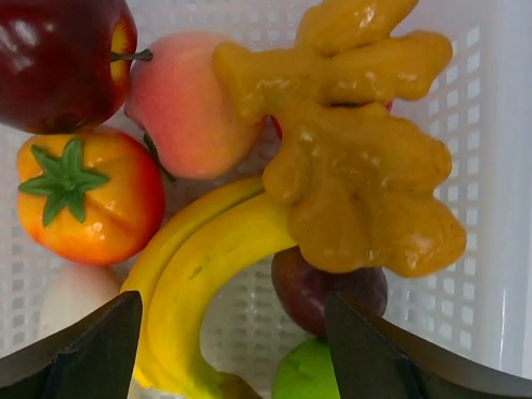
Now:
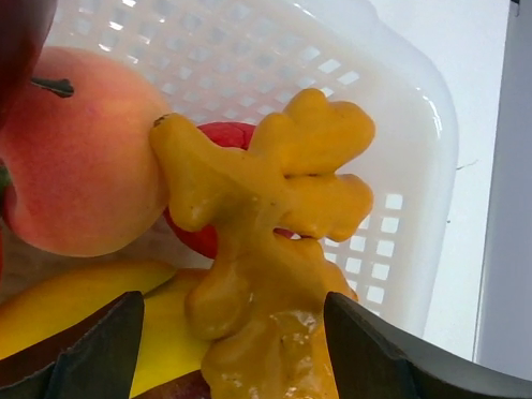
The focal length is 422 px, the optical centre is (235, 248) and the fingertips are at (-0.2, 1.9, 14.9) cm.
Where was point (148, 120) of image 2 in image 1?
[210, 56]
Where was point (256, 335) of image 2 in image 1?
[327, 192]
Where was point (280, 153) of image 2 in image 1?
[310, 37]
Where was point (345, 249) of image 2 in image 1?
[445, 109]
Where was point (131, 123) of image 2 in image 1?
[199, 62]
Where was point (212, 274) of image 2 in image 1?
[280, 152]
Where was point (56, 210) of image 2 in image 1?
[169, 139]
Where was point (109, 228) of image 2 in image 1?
[207, 142]
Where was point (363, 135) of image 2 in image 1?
out of view
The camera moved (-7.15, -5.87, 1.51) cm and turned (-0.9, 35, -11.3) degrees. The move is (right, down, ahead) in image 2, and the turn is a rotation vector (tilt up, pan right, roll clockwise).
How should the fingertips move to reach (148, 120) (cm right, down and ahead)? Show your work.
In image 1: (210, 56)
Lens distortion: small
Corrected for the turn = (210, 56) rotated by (0.9, -35, 11.3) degrees = (-43, -30)
Shift in x = -43 - 148 = -191 px
Pixels from centre = -43 - 235 = -278 px
Depth = (focal length × move right - pixels from centre × move ahead) / shift = (422 × (-7.15) - (-278) × 1.51) / (-191) = (-3017.3 - (-419.78)) / (-191) = -2597.52 / (-191) = 13.6 cm
Right of the camera = (x - centre x) × depth / focal length = (148 - 235) × 13.6 / 422 = -2.8 cm
Down from the camera = (y - centre y) × depth / focal length = (120 - 248) × 13.6 / 422 = -4.1 cm
From the fingertips = (right, down, depth) - fingertips = (-2.8, -4.1, 13.6) - (-0.2, 1.9, 14.9) = (-2.6, -6.0, -1.3) cm
Is that point where the fingertips would close? no
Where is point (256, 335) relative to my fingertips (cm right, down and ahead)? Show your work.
In image 1: (327, 192)
Lens distortion: small
Corrected for the turn = (327, 192) rotated by (0.9, -35, 11.3) degrees = (71, 175)
Shift in x = 71 - 256 = -185 px
Pixels from centre = 71 - 235 = -164 px
Depth = (focal length × move right - pixels from centre × move ahead) / shift = (422 × (-7.15) - (-164) × 1.51) / (-185) = (-3017.3 - (-247.64)) / (-185) = -2769.66 / (-185) = 15.0 cm
Right of the camera = (x - centre x) × depth / focal length = (256 - 235) × 15.0 / 422 = 0.7 cm
Down from the camera = (y - centre y) × depth / focal length = (335 - 248) × 15.0 / 422 = 3.1 cm
From the fingertips = (right, down, depth) - fingertips = (0.7, 3.1, 15.0) - (-0.2, 1.9, 14.9) = (0.9, 1.2, 0.1) cm
Is that point where the fingertips would close? yes
